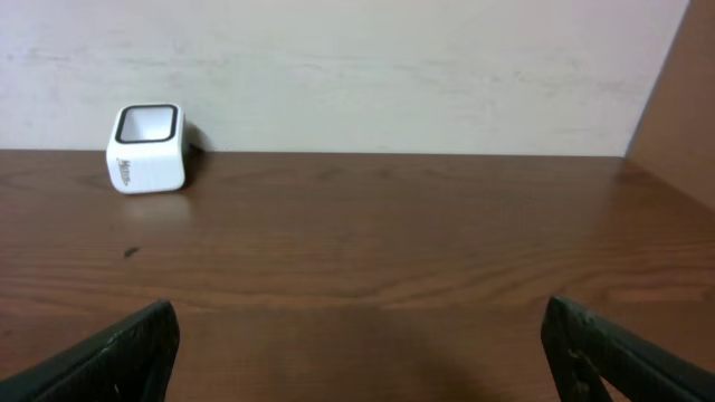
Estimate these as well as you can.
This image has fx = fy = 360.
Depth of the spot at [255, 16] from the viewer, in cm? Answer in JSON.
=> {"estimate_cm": 50.7}
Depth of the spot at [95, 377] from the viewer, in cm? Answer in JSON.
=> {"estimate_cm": 6.6}
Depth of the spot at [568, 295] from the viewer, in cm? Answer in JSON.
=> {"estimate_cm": 34.1}
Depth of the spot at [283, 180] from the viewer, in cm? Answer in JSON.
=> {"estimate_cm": 51.9}
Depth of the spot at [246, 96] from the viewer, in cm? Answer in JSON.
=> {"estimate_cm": 56.1}
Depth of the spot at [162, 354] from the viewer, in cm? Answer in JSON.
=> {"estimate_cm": 8.8}
